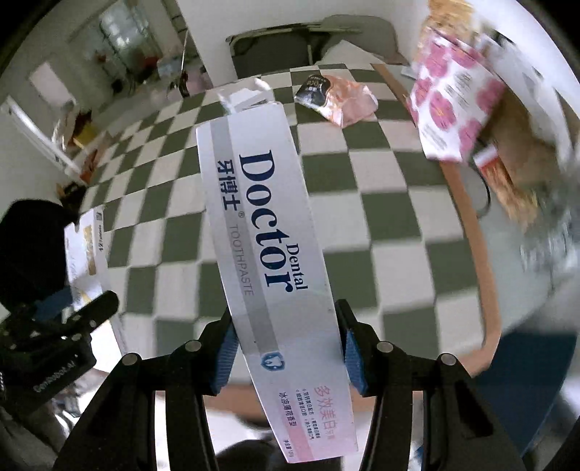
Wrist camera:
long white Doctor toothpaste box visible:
yes
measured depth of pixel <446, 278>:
9.2 in
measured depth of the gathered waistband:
not in view
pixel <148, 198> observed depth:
14.0 in
